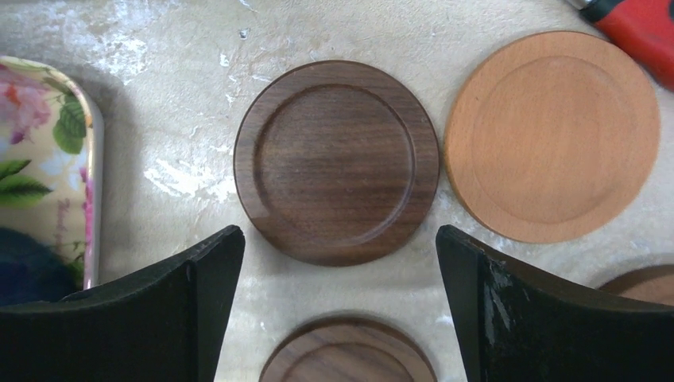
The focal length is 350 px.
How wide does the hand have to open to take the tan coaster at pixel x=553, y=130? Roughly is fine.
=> 0.09 m, roughly.
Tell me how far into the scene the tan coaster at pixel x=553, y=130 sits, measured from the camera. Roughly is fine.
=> About 0.15 m.
